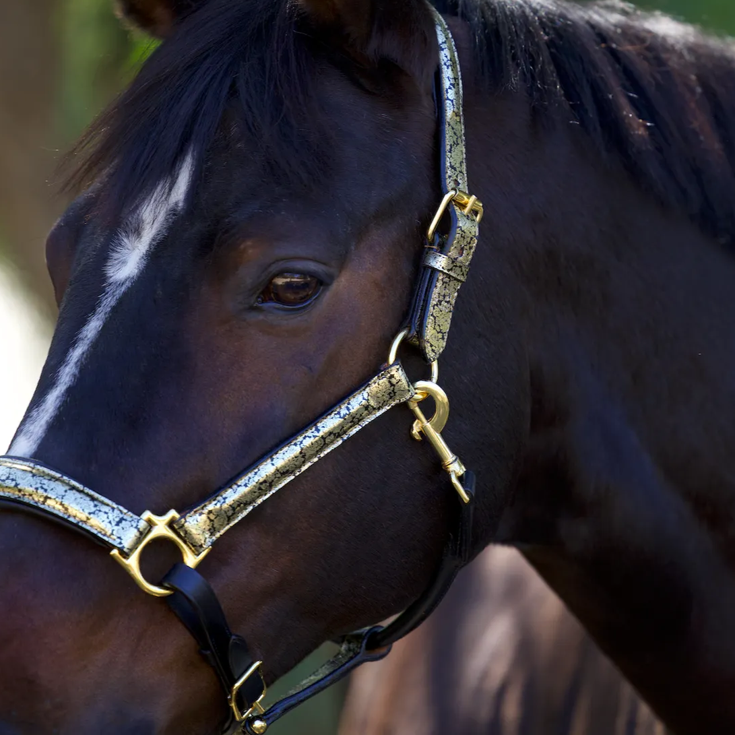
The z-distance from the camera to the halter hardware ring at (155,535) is 1.2 metres.
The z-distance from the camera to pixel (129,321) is 1.2 metres.
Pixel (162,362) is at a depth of 1.2 metres.
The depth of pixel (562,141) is 1.4 metres.
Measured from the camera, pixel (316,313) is 1.3 metres away.
